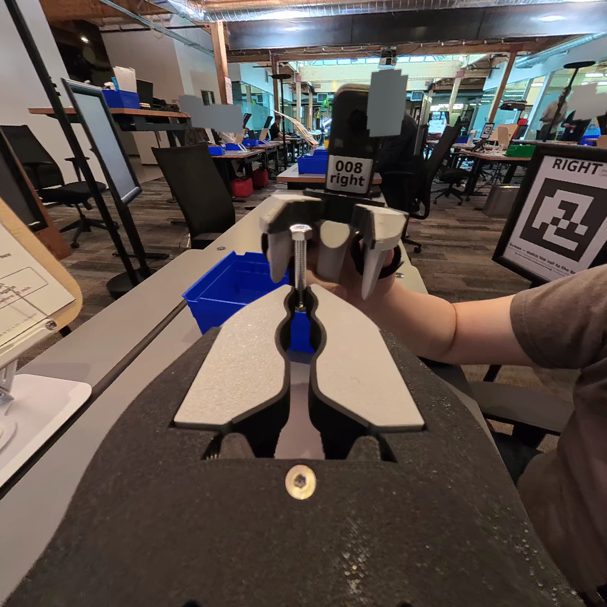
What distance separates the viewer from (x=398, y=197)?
2029 mm

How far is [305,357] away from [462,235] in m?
3.319

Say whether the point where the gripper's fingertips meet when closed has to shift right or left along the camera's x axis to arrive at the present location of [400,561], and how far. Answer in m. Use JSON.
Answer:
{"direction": "right", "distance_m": 0.016}

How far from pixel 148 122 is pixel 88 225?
151.8 centimetres

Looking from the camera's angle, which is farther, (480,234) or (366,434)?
(480,234)

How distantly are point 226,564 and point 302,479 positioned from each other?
0.058ft

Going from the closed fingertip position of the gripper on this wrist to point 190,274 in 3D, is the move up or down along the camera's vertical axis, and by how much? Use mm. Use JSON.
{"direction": "up", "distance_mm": 76}

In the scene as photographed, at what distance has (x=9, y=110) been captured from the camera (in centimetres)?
340.1

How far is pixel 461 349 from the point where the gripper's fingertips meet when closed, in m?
0.352

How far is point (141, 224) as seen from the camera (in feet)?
11.082

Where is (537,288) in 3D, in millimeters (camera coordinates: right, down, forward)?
(312, -20, 339)

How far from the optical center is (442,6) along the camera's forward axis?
4.103 meters

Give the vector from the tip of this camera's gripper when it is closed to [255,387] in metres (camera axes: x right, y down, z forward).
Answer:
(-0.013, 0.032, -0.072)

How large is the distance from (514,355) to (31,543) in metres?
0.594

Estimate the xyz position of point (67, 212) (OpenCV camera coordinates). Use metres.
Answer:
(-3.424, -1.312, 3.690)

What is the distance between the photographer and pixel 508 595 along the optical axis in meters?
0.038

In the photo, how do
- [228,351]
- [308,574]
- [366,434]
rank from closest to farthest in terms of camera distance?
1. [308,574]
2. [366,434]
3. [228,351]

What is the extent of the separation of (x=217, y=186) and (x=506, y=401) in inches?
65.24

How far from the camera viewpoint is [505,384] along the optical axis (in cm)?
54.6

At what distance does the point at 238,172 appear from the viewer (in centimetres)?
485.4

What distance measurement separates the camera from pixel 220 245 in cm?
99.7

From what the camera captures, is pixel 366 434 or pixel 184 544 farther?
pixel 366 434

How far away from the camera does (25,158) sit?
7.760 ft

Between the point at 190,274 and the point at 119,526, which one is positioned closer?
the point at 119,526

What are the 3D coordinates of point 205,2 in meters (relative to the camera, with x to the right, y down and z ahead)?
(-1.647, -5.074, 4.287)

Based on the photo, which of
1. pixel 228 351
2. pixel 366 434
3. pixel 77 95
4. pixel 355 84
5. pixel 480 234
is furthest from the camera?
pixel 480 234
